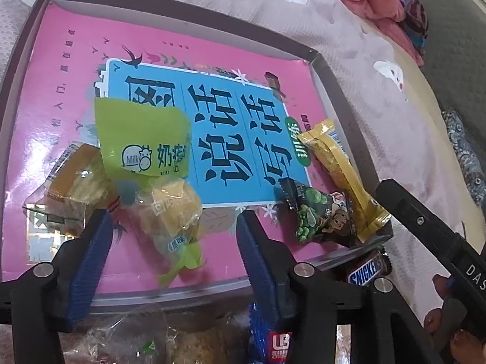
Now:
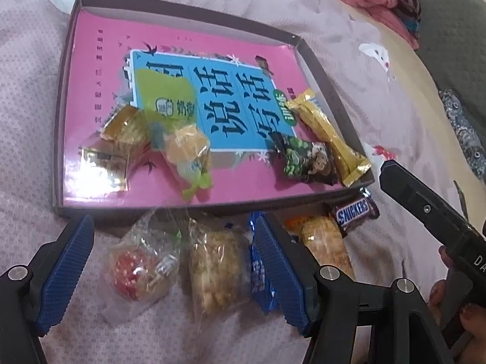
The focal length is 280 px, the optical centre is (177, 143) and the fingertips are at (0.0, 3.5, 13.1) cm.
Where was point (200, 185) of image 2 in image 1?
[185, 264]
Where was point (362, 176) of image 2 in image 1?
[379, 229]
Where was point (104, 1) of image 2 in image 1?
out of view
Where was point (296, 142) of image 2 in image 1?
[313, 195]
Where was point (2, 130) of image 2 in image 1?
out of view
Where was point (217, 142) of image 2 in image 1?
[213, 194]
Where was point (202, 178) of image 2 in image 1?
[189, 254]
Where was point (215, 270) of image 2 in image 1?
out of view
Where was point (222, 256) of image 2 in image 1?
out of view
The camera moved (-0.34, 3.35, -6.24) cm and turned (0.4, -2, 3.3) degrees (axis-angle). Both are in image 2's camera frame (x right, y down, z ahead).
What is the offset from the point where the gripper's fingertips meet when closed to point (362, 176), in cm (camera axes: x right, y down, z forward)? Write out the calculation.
In image 1: (379, 229)
Lens distortion: too large to triangulate
Depth ~ 25.5 cm
Right of the camera ~ 20.2 cm
Down from the camera ~ 3.6 cm
Offset = (right, down, depth) - fingertips = (20.2, 3.6, 25.5) - (0.0, 3.5, 13.1) = (20.2, 0.1, 12.4) cm
Is that point where the fingertips would close? no
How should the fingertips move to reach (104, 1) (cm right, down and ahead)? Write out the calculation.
In image 1: out of view, so can't triangulate
Depth ~ 26.5 cm
Right of the camera ~ -7.8 cm
Down from the camera ~ -15.2 cm
Offset = (right, down, depth) - fingertips = (-7.8, -15.2, 26.5) - (0.0, 3.5, 13.1) = (-7.8, -18.7, 13.4) cm
Is that point where the fingertips would close? no
